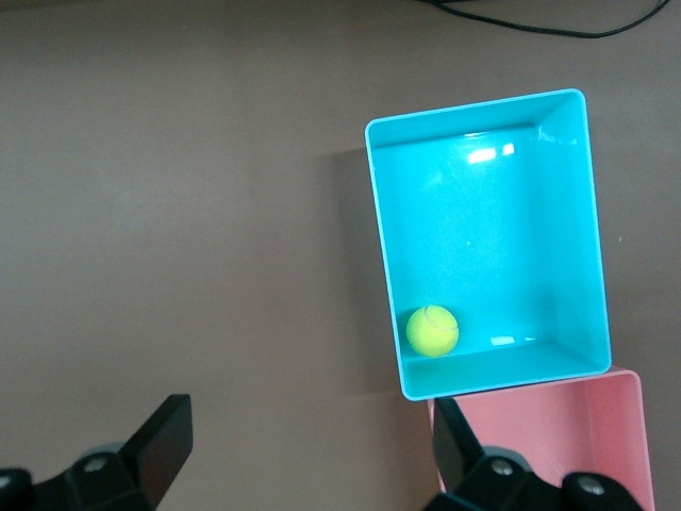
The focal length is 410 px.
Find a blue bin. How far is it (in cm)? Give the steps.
Location: (383, 245)
Opposite edges: (473, 105), (514, 386)
Apparent span = sqrt((514 - 473)^2 + (386 - 105)^2) = 284 px
Actual span: about 32.5 cm
Distance from the camera = focal length * actual span / apparent span = 410 * 32.5 / 284 = 46.9 cm
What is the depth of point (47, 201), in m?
0.568
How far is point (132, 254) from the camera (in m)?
0.571
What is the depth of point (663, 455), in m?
0.573
